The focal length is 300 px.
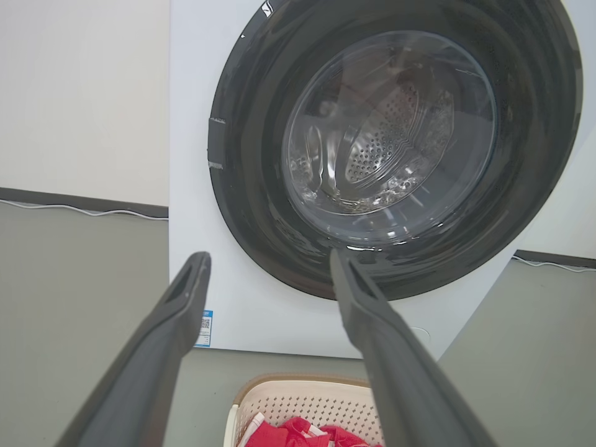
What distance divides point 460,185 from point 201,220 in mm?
423

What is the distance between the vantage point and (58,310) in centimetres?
64.9

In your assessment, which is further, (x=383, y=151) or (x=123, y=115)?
(x=123, y=115)

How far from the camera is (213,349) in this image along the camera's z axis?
0.657m

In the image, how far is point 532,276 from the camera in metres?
1.288

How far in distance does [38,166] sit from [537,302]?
5.922 ft

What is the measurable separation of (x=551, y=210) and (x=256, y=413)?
4.527ft

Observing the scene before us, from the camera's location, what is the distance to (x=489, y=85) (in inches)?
16.59

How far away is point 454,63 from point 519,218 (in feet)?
0.869

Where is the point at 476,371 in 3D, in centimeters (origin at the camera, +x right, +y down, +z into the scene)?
(44.8, 37.3, 77.1)

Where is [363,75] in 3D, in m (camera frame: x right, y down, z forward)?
(0.087, -0.199, 0.423)

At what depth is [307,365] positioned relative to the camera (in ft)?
2.236

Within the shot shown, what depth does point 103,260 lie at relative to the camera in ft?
2.719

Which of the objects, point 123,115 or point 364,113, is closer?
point 364,113

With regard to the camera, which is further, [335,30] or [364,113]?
[364,113]

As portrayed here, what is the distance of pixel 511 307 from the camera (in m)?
1.053

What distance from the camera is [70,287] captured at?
714 millimetres

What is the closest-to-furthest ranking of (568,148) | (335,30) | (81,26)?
(335,30) → (568,148) → (81,26)

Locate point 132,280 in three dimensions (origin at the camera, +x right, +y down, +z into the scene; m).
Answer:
(-0.449, 0.153, 0.789)

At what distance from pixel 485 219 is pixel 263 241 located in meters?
0.355

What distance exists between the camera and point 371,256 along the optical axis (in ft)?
1.735

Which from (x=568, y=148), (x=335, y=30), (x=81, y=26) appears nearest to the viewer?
(x=335, y=30)

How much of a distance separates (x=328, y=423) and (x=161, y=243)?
2.392 ft
